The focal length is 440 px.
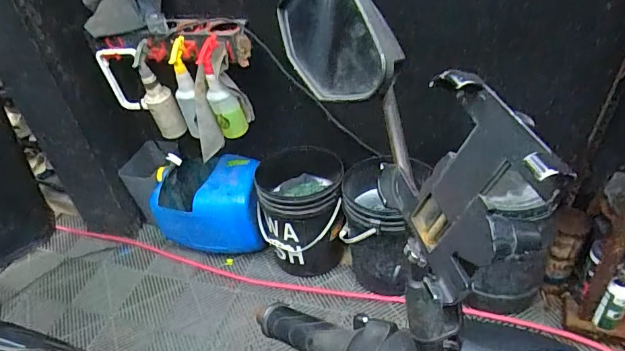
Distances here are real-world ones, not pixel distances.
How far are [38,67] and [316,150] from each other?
0.958 m

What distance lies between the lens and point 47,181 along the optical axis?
1962 mm

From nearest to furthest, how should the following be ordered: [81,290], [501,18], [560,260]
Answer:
[501,18]
[560,260]
[81,290]

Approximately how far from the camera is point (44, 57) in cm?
142.7

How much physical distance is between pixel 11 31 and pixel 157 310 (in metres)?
1.034

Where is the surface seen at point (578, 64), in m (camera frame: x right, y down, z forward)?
(0.694, -0.291, 1.148)

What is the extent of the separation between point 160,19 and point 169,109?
27.6cm

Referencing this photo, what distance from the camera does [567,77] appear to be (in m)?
1.179

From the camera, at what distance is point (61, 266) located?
5.848ft

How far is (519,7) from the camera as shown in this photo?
1.076 m

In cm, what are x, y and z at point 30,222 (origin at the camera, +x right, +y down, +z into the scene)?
(-115.8, 19.2, 180.4)

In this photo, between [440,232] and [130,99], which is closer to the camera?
[440,232]

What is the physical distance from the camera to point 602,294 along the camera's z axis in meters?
1.166

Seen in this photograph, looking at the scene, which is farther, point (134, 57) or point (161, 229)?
point (161, 229)

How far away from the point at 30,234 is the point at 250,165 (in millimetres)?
980

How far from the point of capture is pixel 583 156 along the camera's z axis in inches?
49.67

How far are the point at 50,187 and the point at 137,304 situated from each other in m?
0.784

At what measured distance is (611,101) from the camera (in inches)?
44.48

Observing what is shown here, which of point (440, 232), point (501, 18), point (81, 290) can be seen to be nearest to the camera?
point (440, 232)

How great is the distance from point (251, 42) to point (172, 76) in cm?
26.1

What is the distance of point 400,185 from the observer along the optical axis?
0.819 ft

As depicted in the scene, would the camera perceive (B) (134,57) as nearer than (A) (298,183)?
Yes

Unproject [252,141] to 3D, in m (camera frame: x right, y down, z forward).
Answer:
(-0.219, -0.123, 1.593)
